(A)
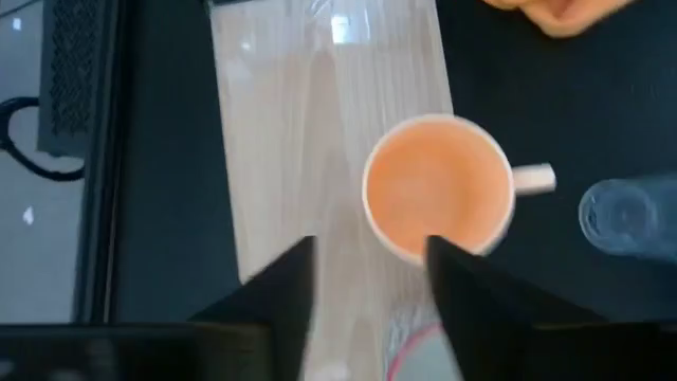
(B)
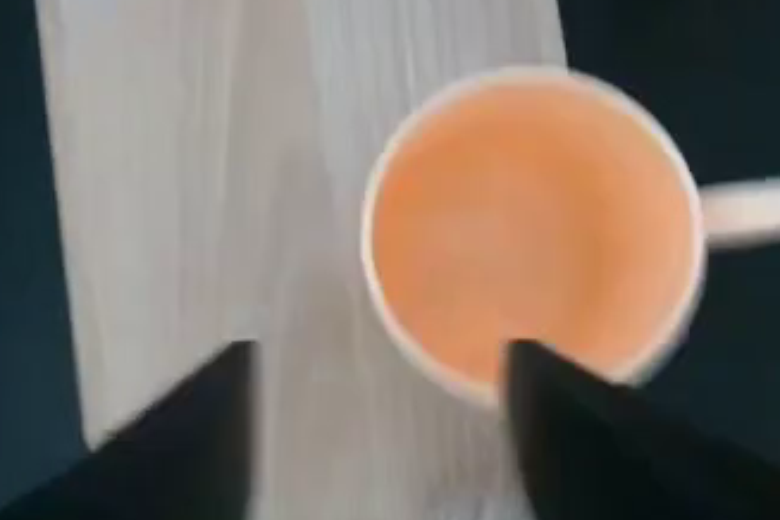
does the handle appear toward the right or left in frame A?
right
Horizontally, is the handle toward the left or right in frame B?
right
